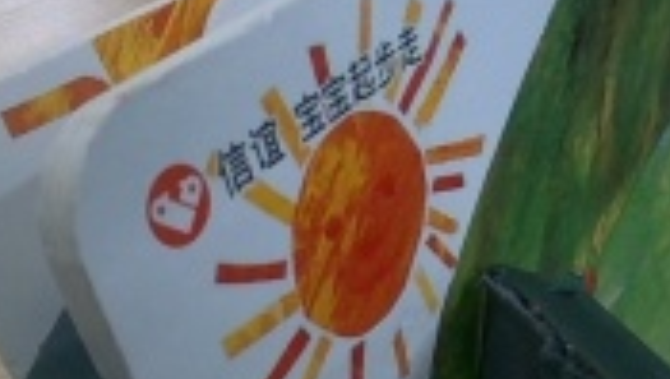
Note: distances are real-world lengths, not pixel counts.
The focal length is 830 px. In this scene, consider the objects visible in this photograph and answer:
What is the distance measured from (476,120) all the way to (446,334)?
2.5 cm

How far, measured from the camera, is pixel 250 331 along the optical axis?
7.7 centimetres

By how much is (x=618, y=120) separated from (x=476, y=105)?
0.177 ft

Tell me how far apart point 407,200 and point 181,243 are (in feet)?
0.095

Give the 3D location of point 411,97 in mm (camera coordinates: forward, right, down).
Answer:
(89, 8, -9)

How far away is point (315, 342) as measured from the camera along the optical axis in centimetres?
8.3

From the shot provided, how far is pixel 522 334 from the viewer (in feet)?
0.299

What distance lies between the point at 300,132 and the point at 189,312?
2.0 cm

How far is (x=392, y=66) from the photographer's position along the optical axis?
0.286ft

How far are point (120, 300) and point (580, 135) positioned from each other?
2.85 inches

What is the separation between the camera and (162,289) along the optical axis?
7.0cm

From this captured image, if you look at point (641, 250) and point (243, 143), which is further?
point (641, 250)

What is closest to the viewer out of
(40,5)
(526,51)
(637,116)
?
(526,51)

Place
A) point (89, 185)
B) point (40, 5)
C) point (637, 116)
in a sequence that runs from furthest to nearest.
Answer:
point (40, 5) → point (637, 116) → point (89, 185)

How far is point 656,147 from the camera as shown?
0.153 meters

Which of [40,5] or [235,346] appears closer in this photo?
[235,346]

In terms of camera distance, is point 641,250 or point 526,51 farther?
point 641,250

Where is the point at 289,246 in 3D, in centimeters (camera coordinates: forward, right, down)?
(8.0, -0.5, 0.6)

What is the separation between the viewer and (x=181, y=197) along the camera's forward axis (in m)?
0.071

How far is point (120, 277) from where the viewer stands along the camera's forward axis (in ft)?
0.220

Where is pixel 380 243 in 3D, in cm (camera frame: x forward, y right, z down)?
(8.9, 0.5, 0.6)

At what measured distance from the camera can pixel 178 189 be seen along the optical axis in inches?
2.77
